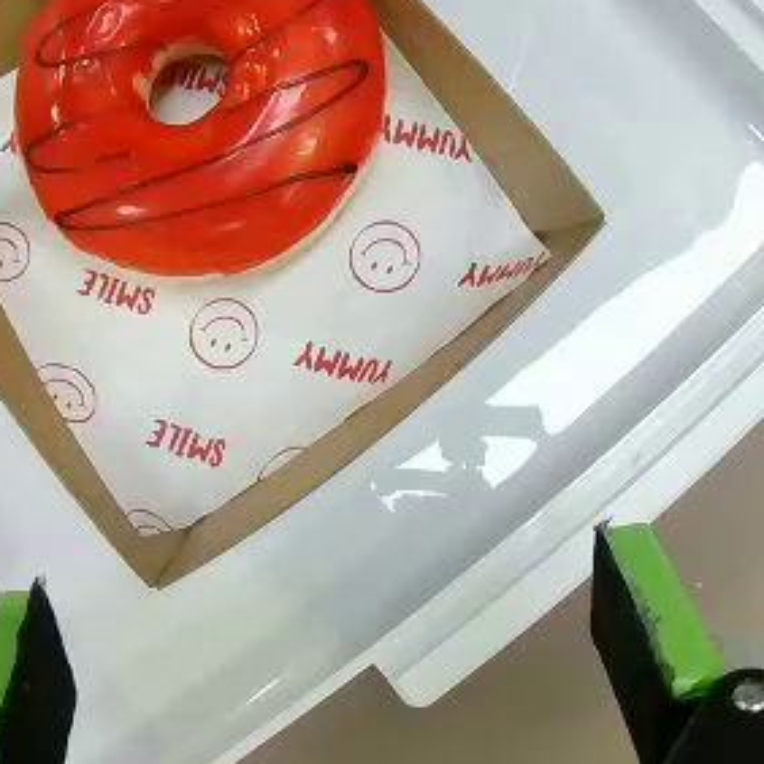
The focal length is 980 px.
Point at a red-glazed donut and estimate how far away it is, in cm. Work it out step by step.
Pixel: (215, 196)
Endpoints: (17, 90), (383, 90)
Apparent size = 383 - 17 = 366 px
Actual size: about 8.8 cm
Depth = focal length * actual size / apparent size = 980 * 8.8 / 366 = 23.6 cm
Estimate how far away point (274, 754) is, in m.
0.237
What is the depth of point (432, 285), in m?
0.237
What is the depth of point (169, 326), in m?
0.246
